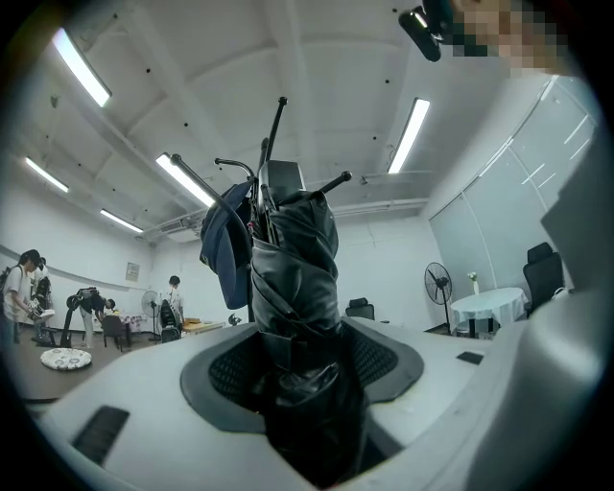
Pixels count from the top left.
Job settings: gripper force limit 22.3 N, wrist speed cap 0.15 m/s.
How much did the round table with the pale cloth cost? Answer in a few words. Can't tell from the photo.
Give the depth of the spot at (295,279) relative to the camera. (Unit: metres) 0.08 meters
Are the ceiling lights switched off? No, the ceiling lights are on.
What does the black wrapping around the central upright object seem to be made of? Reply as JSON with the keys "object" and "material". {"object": "black wrapping", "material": "leather-like or plastic sheeting"}
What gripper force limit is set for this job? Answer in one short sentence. The gripper force limit is 22.3 N.
